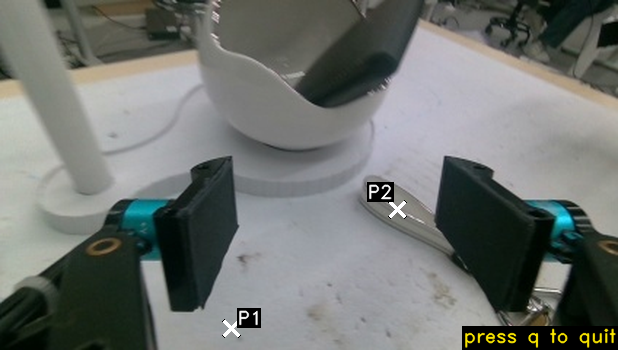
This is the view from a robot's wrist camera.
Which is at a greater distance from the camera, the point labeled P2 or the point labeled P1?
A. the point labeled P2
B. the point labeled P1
A
